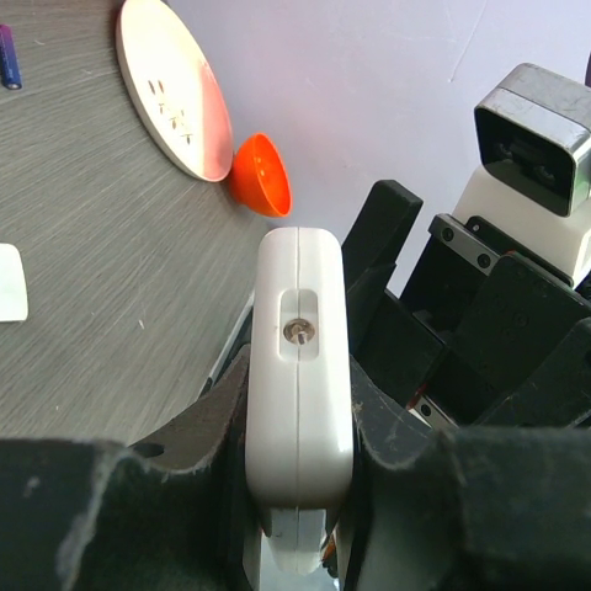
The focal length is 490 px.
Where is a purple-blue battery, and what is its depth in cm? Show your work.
Position in the image: (3, 33)
Edge pixels: (0, 24), (13, 88)
Apparent size = sqrt((13 - 0)^2 + (88 - 24)^2) = 65 px
True size: about 4.7 cm
Distance from the camera = focal length * true size / apparent size = 490 * 4.7 / 65 = 35.4 cm
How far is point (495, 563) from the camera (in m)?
0.033
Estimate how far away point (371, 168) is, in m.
0.709
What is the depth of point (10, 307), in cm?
29.1
